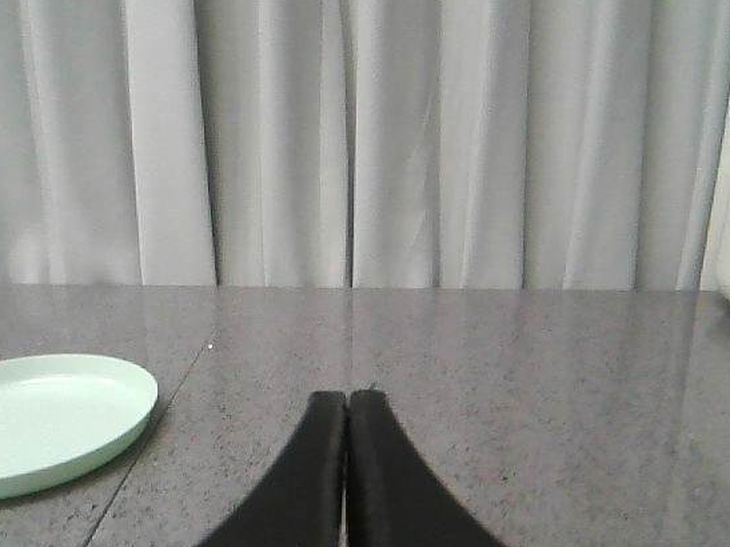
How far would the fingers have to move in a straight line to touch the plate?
40.6 centimeters
